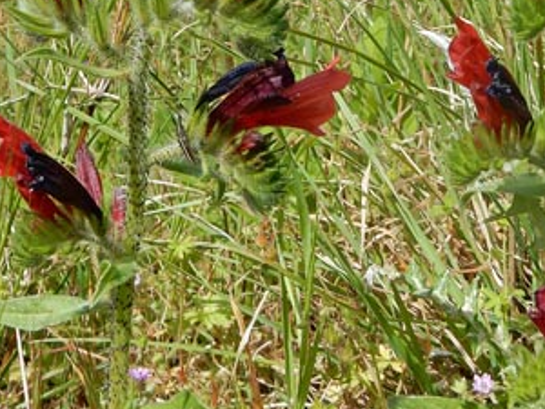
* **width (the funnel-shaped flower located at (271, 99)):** 1.5 cm
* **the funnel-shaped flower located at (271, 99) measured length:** 3.5 cm
